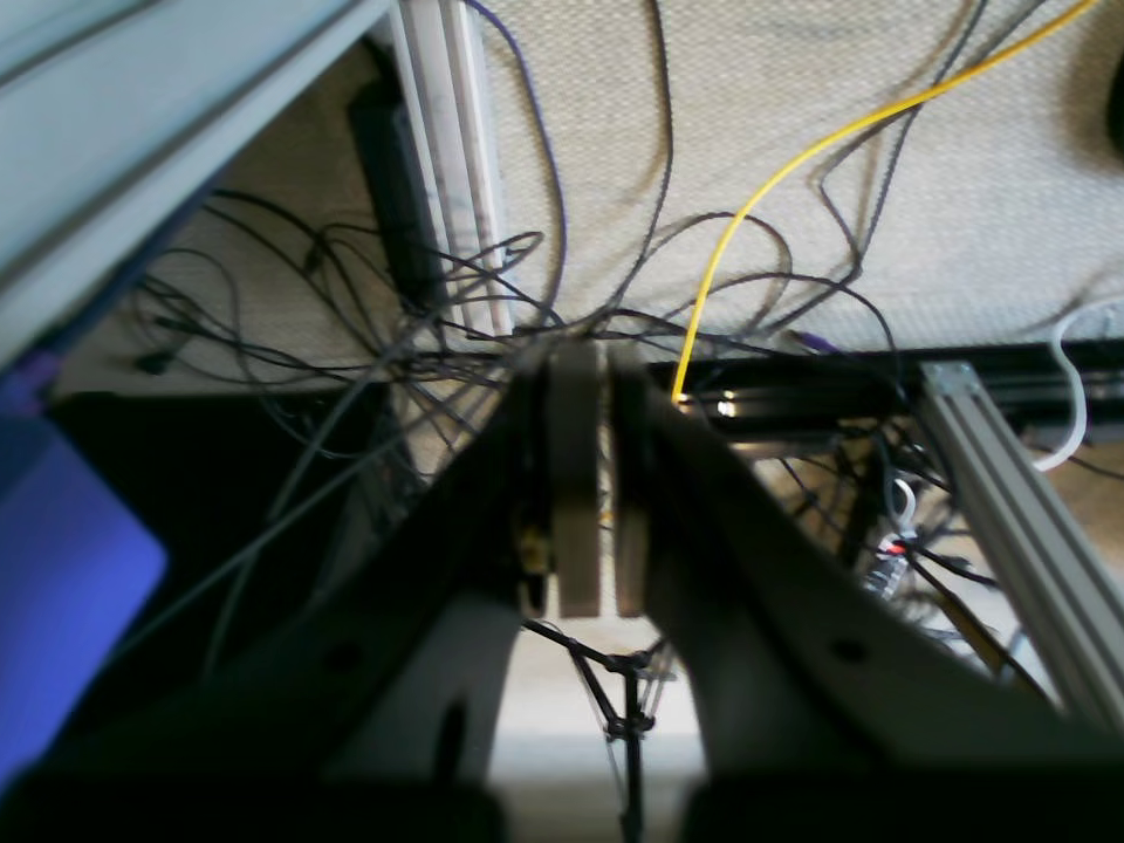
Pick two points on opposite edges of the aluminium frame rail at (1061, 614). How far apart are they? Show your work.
Physical size ≈ 8.4 cm
Edges: (1029, 636), (1110, 582)
Size in pixels = √((1110 - 1029)² + (636 - 582)²) = 97 px
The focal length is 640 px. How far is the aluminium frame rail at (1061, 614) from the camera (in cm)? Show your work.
Distance from the camera = focal length × physical size / size in pixels = 640 × 8.4 / 97 = 55.4 cm
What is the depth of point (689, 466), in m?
0.084
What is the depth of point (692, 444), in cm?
8.9
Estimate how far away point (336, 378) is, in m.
0.756
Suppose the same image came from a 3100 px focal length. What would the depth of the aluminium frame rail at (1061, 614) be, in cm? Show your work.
Distance from the camera = focal length × physical size / size in pixels = 3100 × 8.4 / 97 = 268.5 cm
